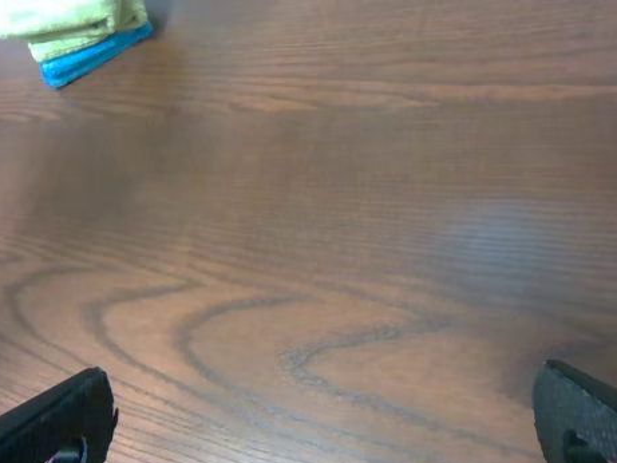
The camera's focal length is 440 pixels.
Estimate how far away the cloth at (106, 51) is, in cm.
54.2
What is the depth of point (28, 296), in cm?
40.3
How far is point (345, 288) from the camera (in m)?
0.31
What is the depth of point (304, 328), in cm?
30.2
